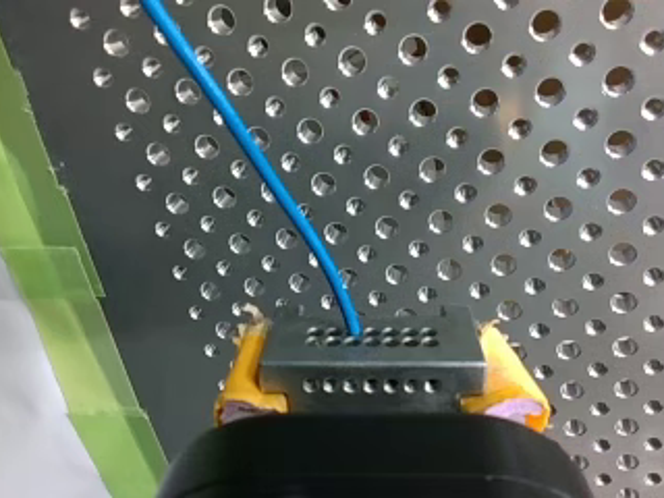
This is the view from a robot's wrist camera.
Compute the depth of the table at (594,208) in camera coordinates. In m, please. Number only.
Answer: 0.210
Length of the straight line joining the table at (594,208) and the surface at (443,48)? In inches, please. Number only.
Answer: 2.9
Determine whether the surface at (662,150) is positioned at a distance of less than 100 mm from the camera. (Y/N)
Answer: N
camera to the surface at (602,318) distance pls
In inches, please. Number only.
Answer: 9.0
